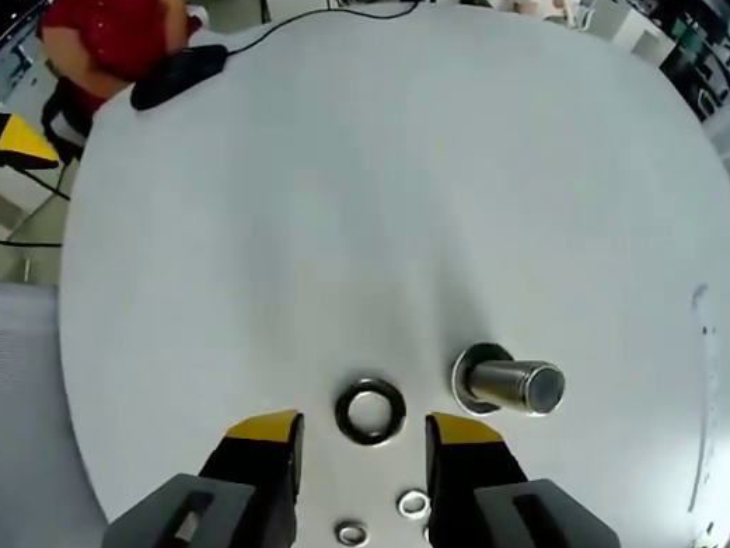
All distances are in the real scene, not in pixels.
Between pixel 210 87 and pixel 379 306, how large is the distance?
249 mm

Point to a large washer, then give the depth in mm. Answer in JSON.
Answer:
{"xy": [369, 411], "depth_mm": 139}

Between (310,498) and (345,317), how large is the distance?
0.104 meters

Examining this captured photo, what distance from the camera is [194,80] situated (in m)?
0.206

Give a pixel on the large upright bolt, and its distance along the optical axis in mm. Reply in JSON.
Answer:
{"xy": [513, 384], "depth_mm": 88}

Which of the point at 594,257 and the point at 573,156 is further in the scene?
the point at 573,156

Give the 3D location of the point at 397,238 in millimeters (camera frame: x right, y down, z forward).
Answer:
(18, -20, 165)

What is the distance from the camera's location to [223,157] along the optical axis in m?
0.183

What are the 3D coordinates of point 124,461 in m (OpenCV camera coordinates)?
(-0.166, 0.129, 0.123)

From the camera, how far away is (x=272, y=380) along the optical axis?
0.471 ft

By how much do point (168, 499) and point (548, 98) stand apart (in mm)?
354

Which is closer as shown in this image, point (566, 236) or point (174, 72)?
point (566, 236)

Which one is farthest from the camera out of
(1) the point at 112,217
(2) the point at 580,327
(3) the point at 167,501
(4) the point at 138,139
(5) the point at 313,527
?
(4) the point at 138,139

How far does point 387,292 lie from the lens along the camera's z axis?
6.17 inches

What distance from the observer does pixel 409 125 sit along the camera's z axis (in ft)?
0.620

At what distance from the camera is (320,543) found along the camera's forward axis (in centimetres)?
11.6

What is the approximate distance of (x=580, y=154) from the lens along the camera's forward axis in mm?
189

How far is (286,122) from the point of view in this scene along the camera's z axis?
19.1 cm

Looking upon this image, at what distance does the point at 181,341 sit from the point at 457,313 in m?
0.159

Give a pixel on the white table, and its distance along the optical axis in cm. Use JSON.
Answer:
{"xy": [311, 196], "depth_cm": 17.3}
